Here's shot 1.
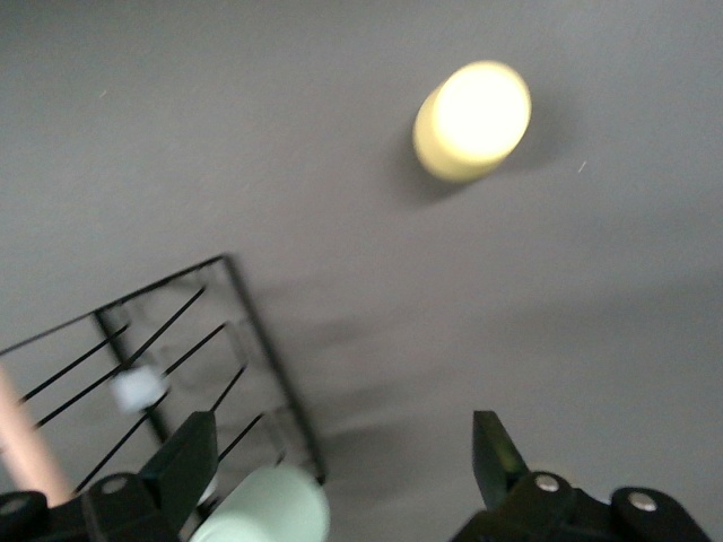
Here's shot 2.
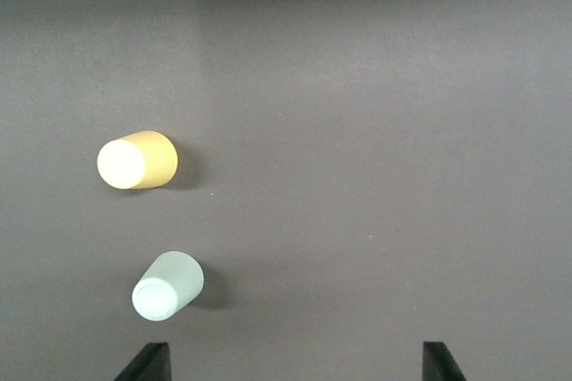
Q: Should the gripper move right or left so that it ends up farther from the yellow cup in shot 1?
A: left
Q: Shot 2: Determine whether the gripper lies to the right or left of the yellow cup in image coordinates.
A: right
